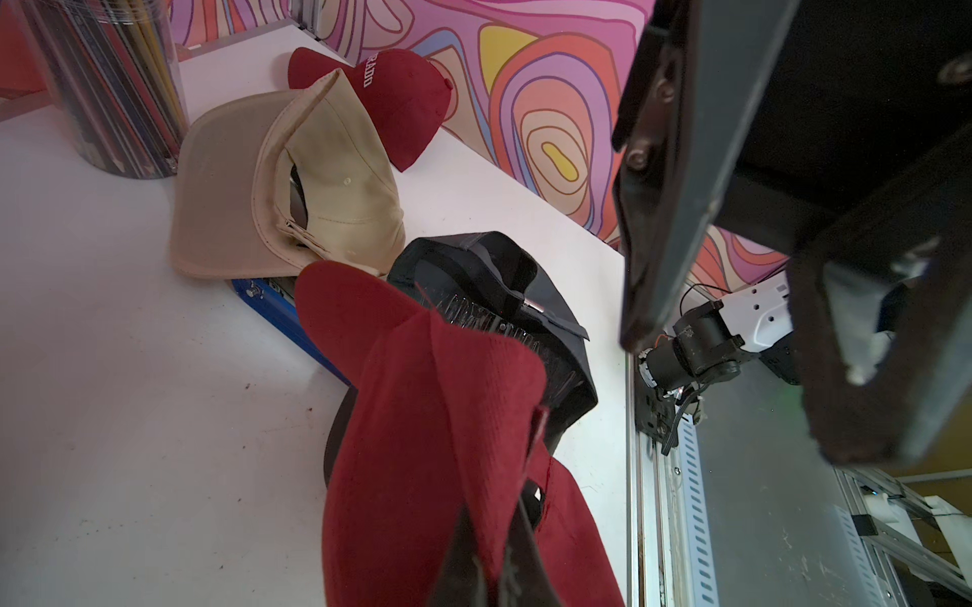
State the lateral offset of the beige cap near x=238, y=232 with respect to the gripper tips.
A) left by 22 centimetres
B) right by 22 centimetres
A) left by 22 centimetres
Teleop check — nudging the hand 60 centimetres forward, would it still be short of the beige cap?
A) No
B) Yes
A) No
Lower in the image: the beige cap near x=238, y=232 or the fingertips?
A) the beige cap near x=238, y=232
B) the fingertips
B) the fingertips
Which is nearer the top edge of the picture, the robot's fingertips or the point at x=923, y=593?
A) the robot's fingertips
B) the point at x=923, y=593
A) the robot's fingertips
